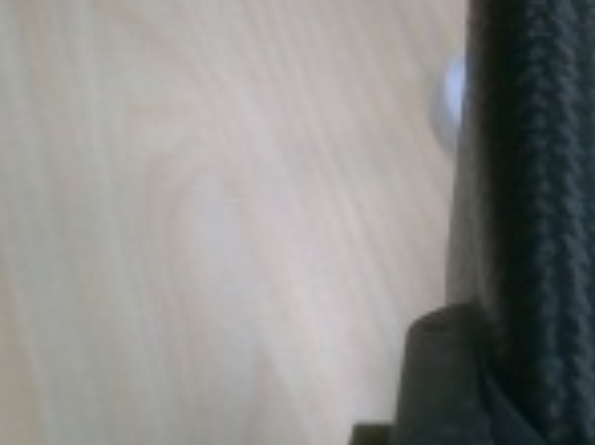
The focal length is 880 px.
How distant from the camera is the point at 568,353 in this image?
86 millimetres

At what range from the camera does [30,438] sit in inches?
10.86

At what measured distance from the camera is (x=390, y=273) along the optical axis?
317 mm

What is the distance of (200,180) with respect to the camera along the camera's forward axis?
1.062 feet

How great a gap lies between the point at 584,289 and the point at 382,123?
262 mm

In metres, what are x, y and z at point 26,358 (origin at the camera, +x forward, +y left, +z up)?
(0.287, 0.081, -0.043)

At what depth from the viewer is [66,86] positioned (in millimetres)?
334

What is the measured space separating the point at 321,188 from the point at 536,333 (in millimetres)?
243

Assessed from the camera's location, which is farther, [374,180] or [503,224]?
[374,180]

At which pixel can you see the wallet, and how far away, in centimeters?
(548, 135), 9.3 centimeters

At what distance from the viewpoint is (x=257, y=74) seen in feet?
1.14

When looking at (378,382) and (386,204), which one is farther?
(386,204)

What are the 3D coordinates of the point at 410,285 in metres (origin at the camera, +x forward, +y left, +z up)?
(0.316, -0.042, -0.023)

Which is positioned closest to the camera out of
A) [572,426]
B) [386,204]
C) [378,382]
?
[572,426]

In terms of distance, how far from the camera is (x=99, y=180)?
319 mm

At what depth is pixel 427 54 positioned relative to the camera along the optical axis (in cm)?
36.6

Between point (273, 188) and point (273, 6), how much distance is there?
8.1 cm
